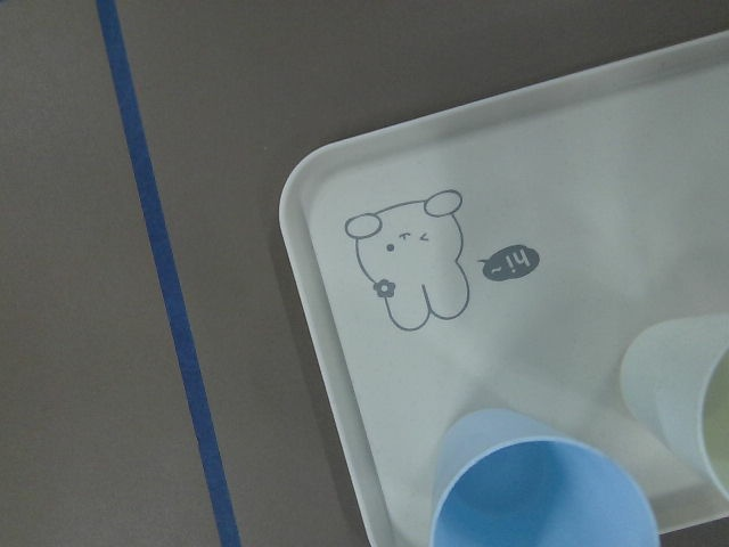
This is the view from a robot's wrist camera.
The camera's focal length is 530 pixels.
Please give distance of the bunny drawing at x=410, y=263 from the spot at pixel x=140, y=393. 15.3 centimetres
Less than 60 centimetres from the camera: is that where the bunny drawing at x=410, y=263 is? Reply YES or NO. YES
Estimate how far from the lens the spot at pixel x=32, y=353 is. 27.3 centimetres
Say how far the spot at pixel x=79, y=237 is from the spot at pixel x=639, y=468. 30.5 centimetres
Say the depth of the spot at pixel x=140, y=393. 27.1 centimetres
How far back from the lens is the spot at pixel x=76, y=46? 27.4 centimetres
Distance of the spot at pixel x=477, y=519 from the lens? 25.2 centimetres
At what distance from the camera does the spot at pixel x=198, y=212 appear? 27.1 centimetres
